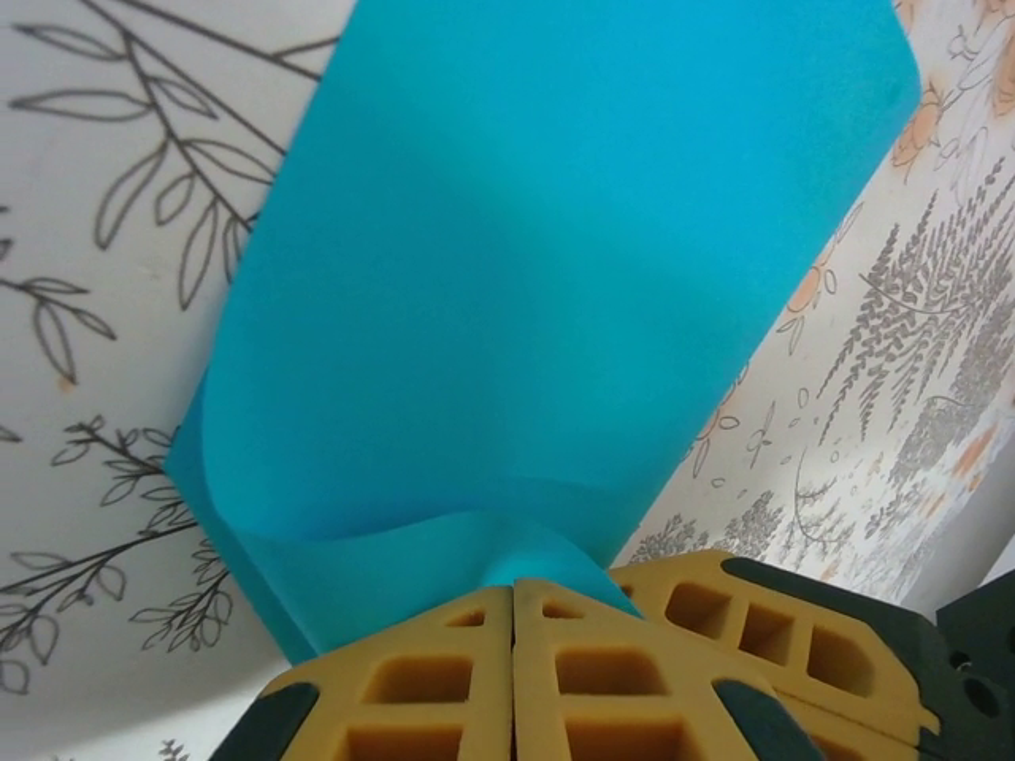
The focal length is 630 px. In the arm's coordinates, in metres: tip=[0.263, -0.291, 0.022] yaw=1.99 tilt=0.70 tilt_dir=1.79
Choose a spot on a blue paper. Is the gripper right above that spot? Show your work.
Blue paper: at (547, 213)
Spot straight below the gripper: (489, 589)
Gap right in the image ≈ 0.017 m
Gap up in the image ≈ 0.055 m
Image right, in the arm's axes = (cos(yaw), sin(yaw)) = (cos(1.99), sin(1.99)) = (-0.407, 0.913)
Image up, in the arm's axes = (-sin(yaw), cos(yaw)) = (-0.913, -0.407)
Move = gap right × image right + gap up × image up = 0.017 × (-0.407, 0.913) + 0.055 × (-0.913, -0.407) = (-0.057, -0.007) m
Target = tip + move = (0.263, -0.291) + (-0.057, -0.007) = (0.206, -0.298) m
Length of the move = √((-0.057)² + (-0.007)²) = 0.057 m
Lined up (within 0.02 m)? 0.057 ≥ 0.02, so no
